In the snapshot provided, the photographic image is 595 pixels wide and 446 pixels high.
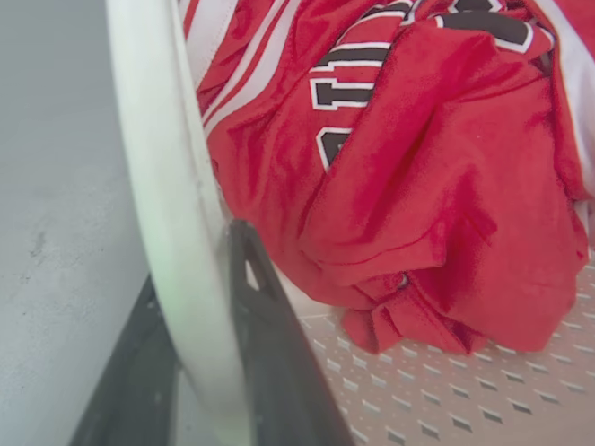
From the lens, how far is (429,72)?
8.32 inches

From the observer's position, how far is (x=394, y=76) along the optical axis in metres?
0.207

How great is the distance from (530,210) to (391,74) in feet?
0.303

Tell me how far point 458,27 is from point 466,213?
0.091 meters

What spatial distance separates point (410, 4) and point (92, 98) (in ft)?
0.880

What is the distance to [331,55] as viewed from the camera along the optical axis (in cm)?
21.9

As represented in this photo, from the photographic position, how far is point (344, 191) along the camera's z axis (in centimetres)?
20.1

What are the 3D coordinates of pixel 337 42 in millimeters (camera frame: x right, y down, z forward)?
(20, -91, 223)

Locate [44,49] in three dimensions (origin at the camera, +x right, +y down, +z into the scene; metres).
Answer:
(-0.219, -0.152, 0.346)

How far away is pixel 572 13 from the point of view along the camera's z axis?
0.830 feet

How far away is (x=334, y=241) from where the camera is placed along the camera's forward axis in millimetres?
202

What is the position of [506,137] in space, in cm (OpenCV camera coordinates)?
(9.9, -4.1, 22.5)

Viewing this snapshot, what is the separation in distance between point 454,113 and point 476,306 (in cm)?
8.8

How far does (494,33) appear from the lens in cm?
23.0

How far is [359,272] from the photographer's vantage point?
0.199m

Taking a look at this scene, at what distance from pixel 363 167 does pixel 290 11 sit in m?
0.088

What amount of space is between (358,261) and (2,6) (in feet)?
1.232

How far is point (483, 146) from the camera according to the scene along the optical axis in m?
0.216
